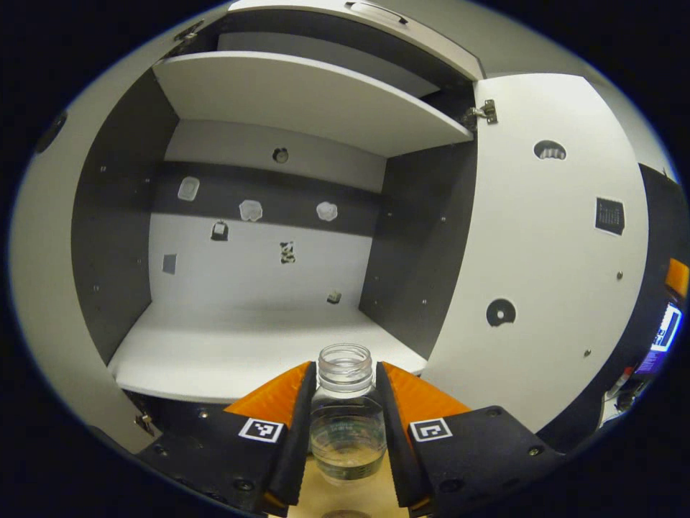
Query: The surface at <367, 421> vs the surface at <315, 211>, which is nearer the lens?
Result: surface at <367, 421>
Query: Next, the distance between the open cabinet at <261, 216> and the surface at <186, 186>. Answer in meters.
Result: 0.161
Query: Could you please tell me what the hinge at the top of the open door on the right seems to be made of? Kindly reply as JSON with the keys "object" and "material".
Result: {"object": "door hinge", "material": "metal"}
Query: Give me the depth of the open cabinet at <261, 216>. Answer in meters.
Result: 0.392
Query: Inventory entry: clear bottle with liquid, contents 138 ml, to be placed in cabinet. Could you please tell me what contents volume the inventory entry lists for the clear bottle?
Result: 138 ml
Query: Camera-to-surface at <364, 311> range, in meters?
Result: 0.497
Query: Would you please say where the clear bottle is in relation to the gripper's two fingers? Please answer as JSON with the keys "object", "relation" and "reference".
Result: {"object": "clear bottle", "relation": "between", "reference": "the gripper's two fingers"}
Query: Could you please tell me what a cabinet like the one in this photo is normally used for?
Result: Storing things
